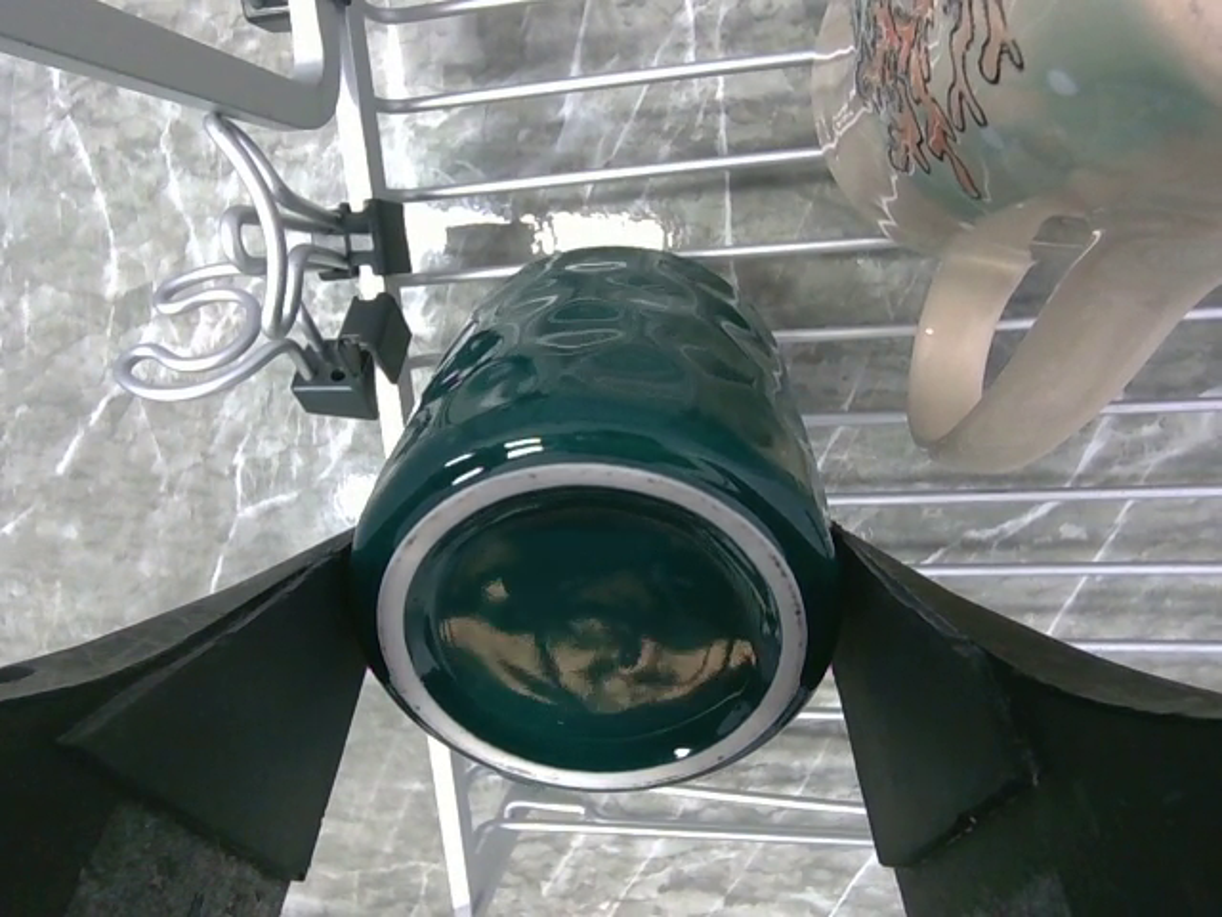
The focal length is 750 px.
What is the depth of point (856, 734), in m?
0.12
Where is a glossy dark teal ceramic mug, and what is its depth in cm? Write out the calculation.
Pixel: (596, 568)
Endpoints: (354, 564), (817, 482)
Span in pixels = √((817 − 354)² + (564 − 482)²) = 470 px
True span ≈ 7.6 cm
Depth = focal length × true span ÷ span in pixels = 750 × 7.6 ÷ 470 = 12.1 cm
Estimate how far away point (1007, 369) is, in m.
0.12
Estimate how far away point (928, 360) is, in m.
0.18
